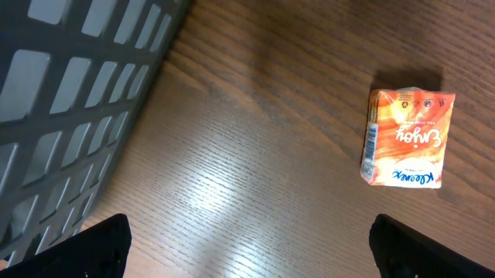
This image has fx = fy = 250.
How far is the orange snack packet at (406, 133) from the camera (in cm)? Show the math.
Physical span: about 7.4 cm
Opposite edges: (400, 186), (413, 88)
Span in the image = sqrt((413 - 400)^2 + (186 - 88)^2) = 99 px
Depth = focal length * physical span / span in the image = 250 * 7.4 / 99 = 18.7 cm
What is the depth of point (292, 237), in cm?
23.8
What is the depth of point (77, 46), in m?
0.096
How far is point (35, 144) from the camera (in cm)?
10.2
